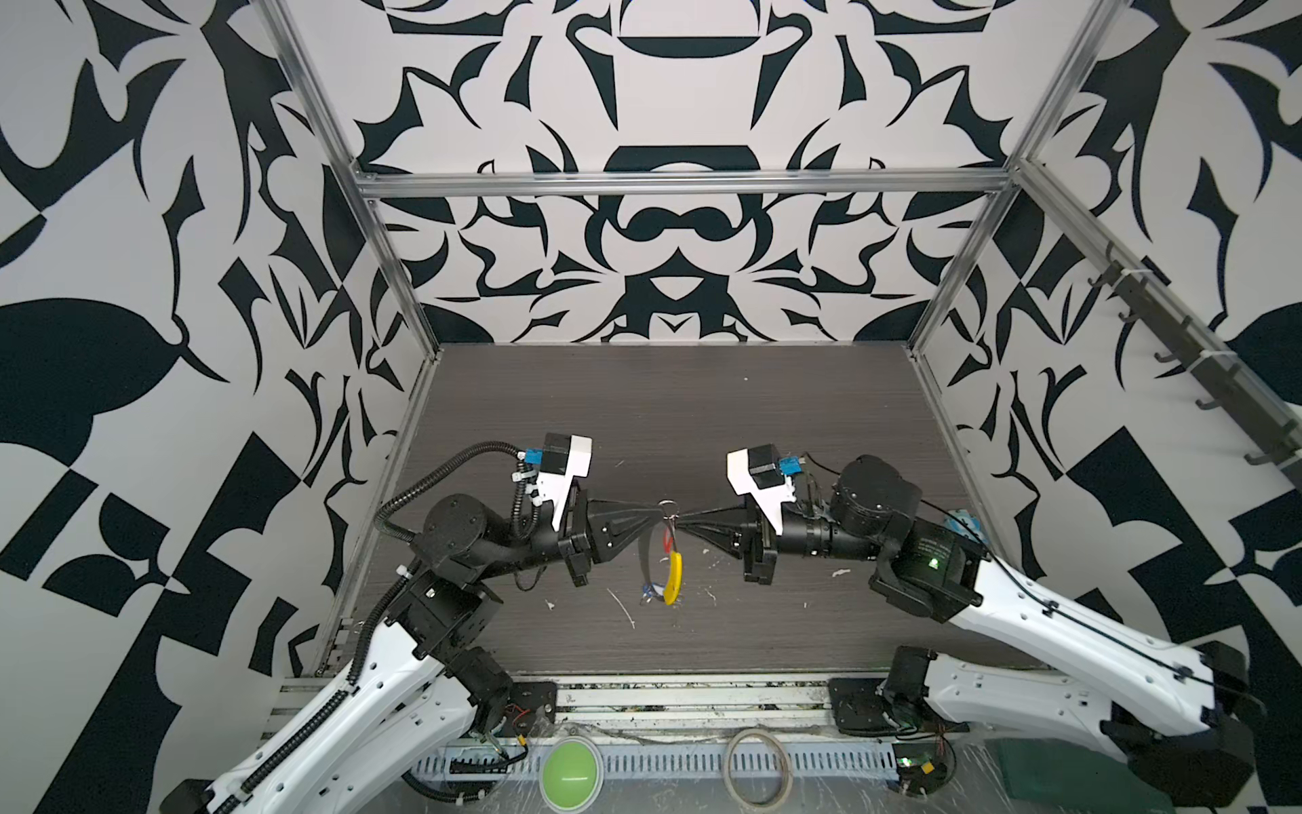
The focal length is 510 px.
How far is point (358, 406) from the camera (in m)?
0.990
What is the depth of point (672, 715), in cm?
75.8
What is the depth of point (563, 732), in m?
0.735
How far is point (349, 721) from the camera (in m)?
0.441
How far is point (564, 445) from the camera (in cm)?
48.8
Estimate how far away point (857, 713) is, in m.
0.745
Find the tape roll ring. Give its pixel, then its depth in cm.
(788, 772), 68.8 cm
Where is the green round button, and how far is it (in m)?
(571, 774), 0.689 m
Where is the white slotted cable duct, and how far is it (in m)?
(799, 758), 0.721 m
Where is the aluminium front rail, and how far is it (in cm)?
(633, 707), 76.2 cm
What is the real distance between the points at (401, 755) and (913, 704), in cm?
60.6
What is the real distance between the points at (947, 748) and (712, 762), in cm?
32.8
